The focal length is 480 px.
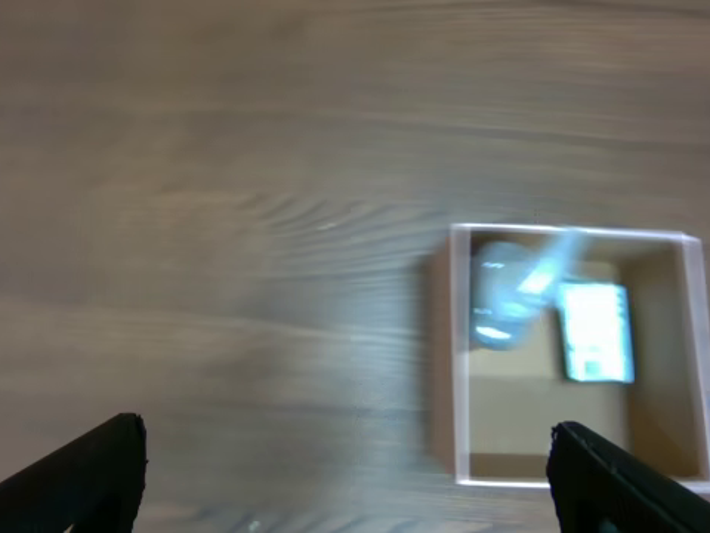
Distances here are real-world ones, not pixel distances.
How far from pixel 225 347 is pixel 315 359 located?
0.266 feet

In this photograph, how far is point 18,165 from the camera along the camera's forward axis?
0.447 meters

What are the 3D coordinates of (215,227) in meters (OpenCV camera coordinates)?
(-0.131, -0.036, 0.448)

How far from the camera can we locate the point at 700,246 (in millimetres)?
478

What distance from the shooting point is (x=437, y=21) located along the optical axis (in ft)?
1.665

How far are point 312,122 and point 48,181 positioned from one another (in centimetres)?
25.6

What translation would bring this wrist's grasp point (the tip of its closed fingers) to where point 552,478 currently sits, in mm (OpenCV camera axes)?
(41, 8, 0)

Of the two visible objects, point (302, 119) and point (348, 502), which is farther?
point (302, 119)

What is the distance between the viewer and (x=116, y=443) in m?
0.082

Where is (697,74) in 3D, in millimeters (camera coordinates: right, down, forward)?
(370, -207, 517)

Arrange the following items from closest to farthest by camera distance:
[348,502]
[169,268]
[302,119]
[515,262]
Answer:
[515,262] < [348,502] < [169,268] < [302,119]

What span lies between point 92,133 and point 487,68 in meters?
0.400

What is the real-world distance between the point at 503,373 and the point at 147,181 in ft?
1.240

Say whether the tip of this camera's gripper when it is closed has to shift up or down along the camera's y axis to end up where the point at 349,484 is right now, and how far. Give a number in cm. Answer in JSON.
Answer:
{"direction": "down", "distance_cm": 15.4}

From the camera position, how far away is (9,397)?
407 mm

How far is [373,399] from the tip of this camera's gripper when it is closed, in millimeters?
344

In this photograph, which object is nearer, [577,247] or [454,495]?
[577,247]

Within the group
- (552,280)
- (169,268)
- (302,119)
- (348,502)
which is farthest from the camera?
(302,119)

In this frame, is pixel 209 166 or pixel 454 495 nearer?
pixel 454 495

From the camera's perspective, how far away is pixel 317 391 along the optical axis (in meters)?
0.426

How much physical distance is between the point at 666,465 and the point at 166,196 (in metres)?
0.487

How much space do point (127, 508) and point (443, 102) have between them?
47.3 cm

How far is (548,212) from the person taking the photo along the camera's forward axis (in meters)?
0.474

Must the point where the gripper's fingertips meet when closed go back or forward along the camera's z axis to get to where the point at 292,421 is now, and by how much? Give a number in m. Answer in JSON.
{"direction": "forward", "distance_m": 0.325}

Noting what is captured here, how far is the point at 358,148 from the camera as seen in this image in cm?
47.3

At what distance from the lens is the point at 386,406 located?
42.8 cm

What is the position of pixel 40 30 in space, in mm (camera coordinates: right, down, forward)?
(-315, -236, 475)
